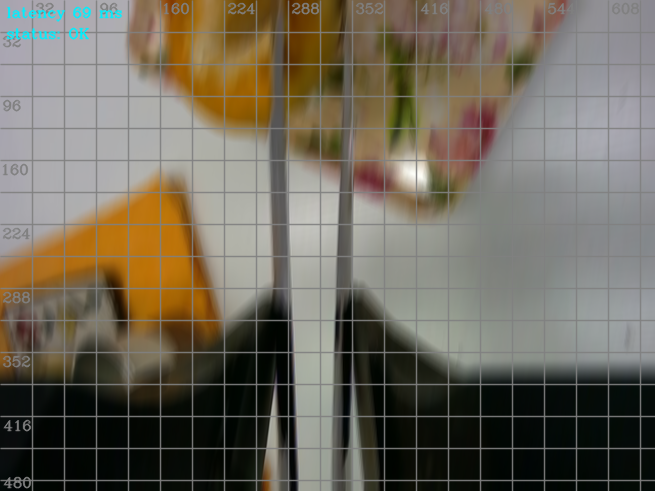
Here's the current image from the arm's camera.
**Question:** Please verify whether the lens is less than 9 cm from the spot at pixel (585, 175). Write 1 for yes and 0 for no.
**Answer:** 0

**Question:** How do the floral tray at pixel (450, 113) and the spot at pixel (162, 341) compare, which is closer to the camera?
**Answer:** floral tray at pixel (450, 113)

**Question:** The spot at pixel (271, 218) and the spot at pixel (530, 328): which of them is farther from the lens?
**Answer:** spot at pixel (271, 218)

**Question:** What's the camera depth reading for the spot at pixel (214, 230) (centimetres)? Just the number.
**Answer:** 32.9

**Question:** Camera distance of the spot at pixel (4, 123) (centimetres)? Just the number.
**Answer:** 44.0

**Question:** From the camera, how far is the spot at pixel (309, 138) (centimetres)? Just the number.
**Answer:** 27.2

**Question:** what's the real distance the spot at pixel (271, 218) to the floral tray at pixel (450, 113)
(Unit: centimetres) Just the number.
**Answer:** 13.8

